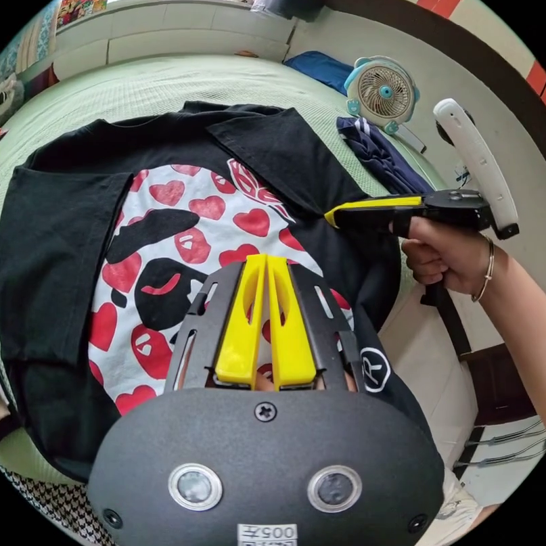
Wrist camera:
Operator: Answer this for the image: the spot at <153, 199> closer to the camera than the spot at <147, 369>? Return a boolean.
Robot: False
Operator: Please determine whether the spot at <291, 361> is closer to the camera than the spot at <422, 385>. Return a boolean.
Robot: True
Operator: I'd like the distance from the camera to the spot at <148, 325>. I need it in centimetres. A rough figure will do.
Robot: It's about 13 centimeters away.
Operator: How far from the spot at <153, 199> is the spot at <148, 325>? I need it in centimetres. A rough figure will do.
Robot: Somewhere around 13 centimeters.
